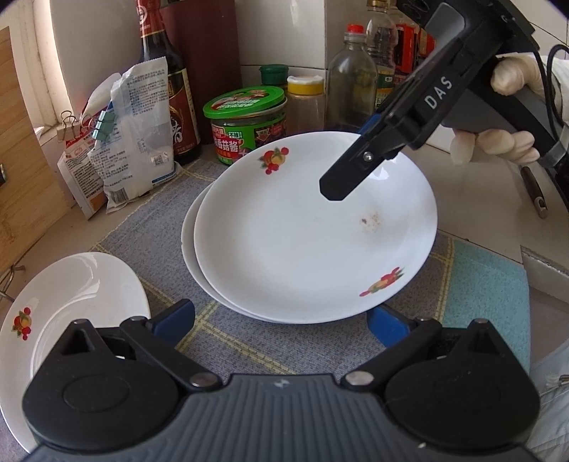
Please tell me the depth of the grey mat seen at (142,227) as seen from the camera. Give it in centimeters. The camera is 25.2 centimeters from the grey mat seen at (142,227).
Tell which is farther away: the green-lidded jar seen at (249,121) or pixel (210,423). Looks like the green-lidded jar seen at (249,121).
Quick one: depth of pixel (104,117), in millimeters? About 213 millimeters from the camera.
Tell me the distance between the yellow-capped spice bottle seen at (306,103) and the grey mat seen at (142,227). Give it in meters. Around 0.246 meters.
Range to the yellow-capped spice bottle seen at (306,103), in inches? It's 12.1 inches away.
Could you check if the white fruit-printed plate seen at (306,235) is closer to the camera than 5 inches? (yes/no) No
